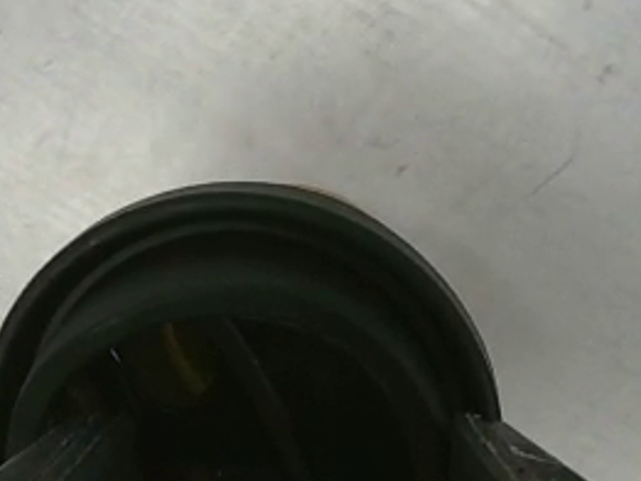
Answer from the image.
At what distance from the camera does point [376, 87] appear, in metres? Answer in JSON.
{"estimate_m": 0.237}

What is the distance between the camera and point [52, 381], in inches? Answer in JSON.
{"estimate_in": 5.6}

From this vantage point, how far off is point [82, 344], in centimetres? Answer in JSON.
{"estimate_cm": 14.0}

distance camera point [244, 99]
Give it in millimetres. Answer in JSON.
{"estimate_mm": 240}

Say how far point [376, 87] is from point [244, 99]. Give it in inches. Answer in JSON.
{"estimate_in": 1.3}

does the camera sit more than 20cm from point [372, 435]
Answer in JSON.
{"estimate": false}

